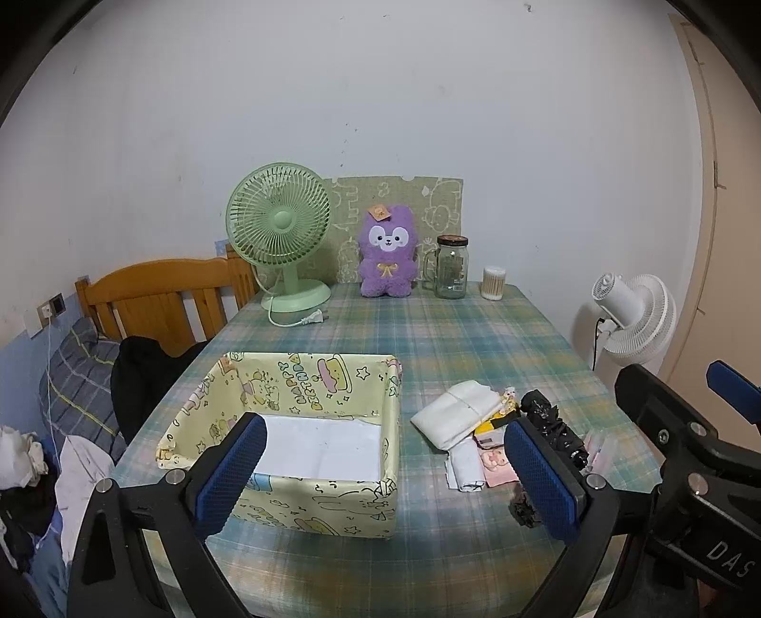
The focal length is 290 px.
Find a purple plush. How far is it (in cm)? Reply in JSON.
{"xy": [387, 252], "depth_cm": 63.7}
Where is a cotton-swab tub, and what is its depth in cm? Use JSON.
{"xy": [493, 283], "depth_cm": 64.2}
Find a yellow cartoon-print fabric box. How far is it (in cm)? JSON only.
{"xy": [295, 385], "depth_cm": 30.5}
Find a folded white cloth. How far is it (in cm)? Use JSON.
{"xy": [459, 411], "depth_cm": 29.7}
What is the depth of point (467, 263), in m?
0.629
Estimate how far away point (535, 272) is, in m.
0.746
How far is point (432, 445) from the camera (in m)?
0.307
